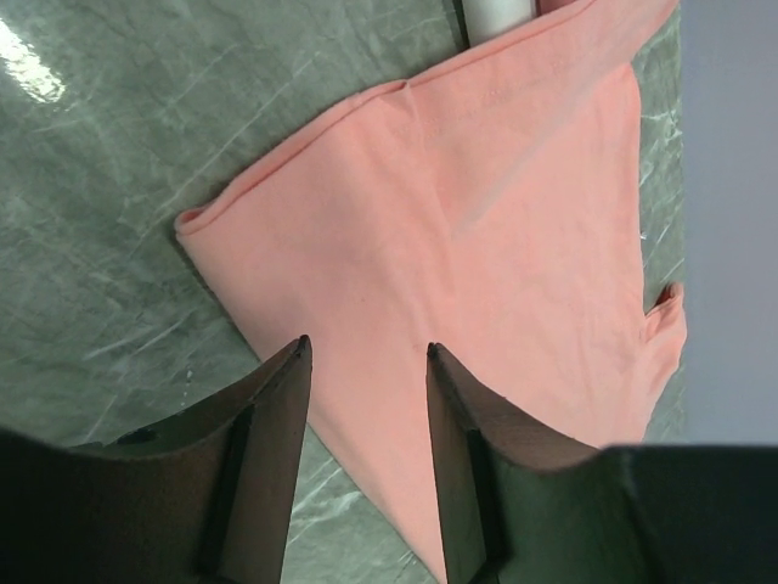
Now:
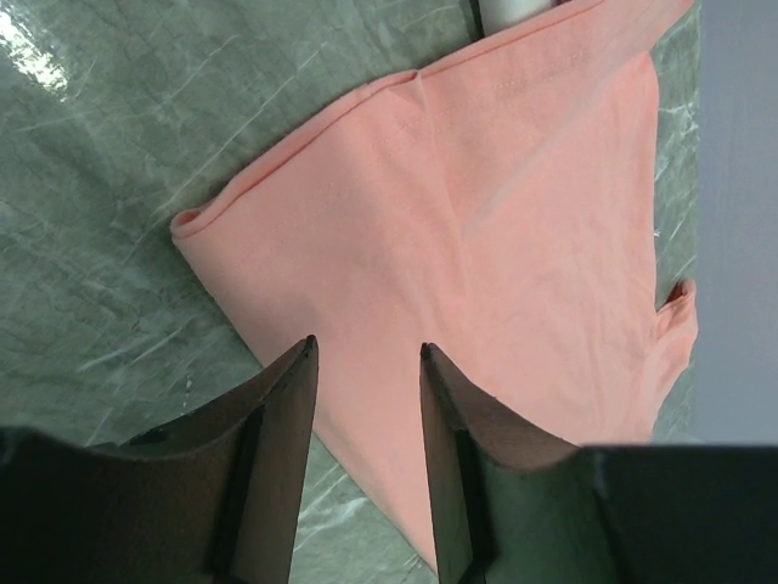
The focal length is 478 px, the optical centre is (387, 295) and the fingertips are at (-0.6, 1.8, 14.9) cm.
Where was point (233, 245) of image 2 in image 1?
[233, 243]
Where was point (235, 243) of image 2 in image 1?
[234, 241]
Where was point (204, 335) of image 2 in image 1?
[204, 327]
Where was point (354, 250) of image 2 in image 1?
[348, 249]
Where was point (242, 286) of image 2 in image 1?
[240, 282]
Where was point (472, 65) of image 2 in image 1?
[458, 74]
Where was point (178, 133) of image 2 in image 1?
[181, 135]
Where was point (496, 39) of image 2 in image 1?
[481, 50]
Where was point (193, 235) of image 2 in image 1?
[196, 232]
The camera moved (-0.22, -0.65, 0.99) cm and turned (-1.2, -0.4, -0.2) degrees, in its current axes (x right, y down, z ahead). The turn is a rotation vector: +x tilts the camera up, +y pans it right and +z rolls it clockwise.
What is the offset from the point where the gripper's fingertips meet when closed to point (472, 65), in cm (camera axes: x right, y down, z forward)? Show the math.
In image 1: (458, 74)
Lens distortion: small
With the camera's turn undone = (458, 74) rotated by (1.2, 0.4, 0.2) degrees = (463, 62)
Disparity in x = 463 - 472 = -9 px, too small to triangulate
Depth ≈ 19.8 cm
Right of the camera = (x - centre x) · depth / focal length = (472 - 387) · 19.8 / 478 = 3.5 cm
Down from the camera = (y - centre y) · depth / focal length = (65 - 295) · 19.8 / 478 = -9.5 cm
Offset = (right, down, depth) - fingertips = (3.5, -9.5, 19.8) - (-0.6, 1.8, 14.9) = (4.1, -11.3, 4.9) cm
Would closing now pinch that exact spot? no
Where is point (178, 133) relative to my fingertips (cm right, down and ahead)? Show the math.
In image 1: (181, 135)
Lens distortion: small
With the camera's turn undone = (181, 135) rotated by (1.2, 0.4, 0.2) degrees = (184, 124)
Disparity in y = 124 - 133 = -9 px, too small to triangulate
Depth ≈ 15.6 cm
Right of the camera = (x - centre x) · depth / focal length = (178 - 387) · 15.6 / 478 = -6.8 cm
Down from the camera = (y - centre y) · depth / focal length = (133 - 295) · 15.6 / 478 = -5.3 cm
Offset = (right, down, depth) - fingertips = (-6.8, -5.3, 15.6) - (-0.6, 1.8, 14.9) = (-6.2, -7.1, 0.7) cm
Would closing now pinch that exact spot? no
